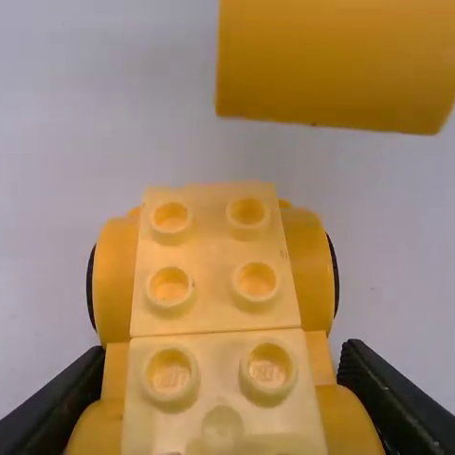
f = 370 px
### Sideways move to line up with the plain yellow block at pixel (338, 62), please.
0.6 inches right

